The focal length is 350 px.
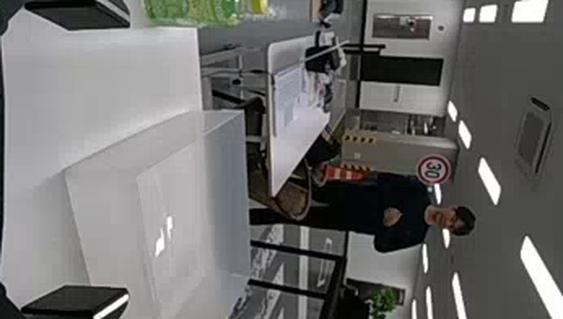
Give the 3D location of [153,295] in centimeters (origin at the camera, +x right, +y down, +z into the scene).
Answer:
(-13.5, 14.5, 38.1)

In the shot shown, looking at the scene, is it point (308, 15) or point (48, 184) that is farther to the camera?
point (308, 15)

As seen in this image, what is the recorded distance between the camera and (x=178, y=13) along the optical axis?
43.5cm

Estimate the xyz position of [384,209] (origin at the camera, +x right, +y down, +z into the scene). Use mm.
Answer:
(701, 336, 2350)

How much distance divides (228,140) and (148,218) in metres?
0.175

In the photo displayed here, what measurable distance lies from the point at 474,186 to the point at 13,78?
6589 millimetres

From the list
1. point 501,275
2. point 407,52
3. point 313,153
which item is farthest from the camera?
point 407,52

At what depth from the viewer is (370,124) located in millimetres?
9707

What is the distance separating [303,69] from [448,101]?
8.446 m

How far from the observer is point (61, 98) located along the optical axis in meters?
0.353

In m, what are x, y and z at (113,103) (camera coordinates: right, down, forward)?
(-0.195, -0.066, 0.419)

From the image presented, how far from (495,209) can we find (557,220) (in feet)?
5.714

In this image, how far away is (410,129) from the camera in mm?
9447

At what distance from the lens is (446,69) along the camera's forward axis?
8.509 m

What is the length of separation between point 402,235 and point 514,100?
3280 mm

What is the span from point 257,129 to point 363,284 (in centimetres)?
999.6

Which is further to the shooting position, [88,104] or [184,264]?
[184,264]

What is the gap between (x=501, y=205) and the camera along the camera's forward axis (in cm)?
449.5

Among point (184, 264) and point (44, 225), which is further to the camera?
point (184, 264)

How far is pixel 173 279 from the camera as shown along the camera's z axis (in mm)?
583

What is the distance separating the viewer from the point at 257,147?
1986 millimetres

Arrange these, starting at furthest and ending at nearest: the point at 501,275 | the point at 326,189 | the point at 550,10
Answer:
the point at 501,275 → the point at 550,10 → the point at 326,189

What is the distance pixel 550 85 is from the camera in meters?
3.418
